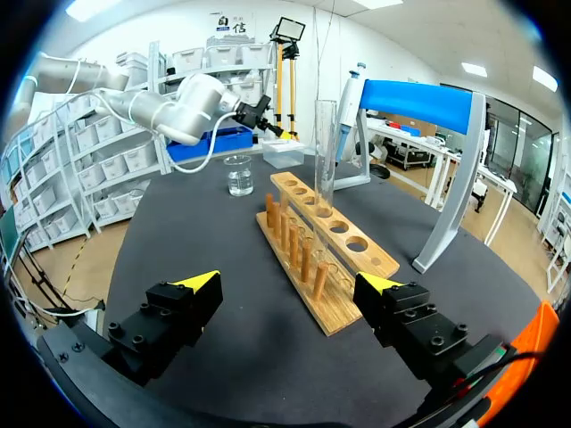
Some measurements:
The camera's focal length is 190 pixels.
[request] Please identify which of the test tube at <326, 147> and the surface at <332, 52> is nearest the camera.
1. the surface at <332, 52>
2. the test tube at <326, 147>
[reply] 2
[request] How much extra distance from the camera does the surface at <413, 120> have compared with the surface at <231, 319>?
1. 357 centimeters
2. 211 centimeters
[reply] 2
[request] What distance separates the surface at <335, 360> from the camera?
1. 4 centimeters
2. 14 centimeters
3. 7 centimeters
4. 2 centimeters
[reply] 2
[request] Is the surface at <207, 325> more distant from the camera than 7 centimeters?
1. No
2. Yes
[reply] 2
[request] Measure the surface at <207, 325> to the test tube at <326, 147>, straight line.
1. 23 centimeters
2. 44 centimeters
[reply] 1
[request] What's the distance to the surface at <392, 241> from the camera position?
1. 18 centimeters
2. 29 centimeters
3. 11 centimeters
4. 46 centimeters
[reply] 2
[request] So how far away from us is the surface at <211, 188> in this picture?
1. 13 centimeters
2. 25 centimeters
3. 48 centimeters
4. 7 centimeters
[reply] 3
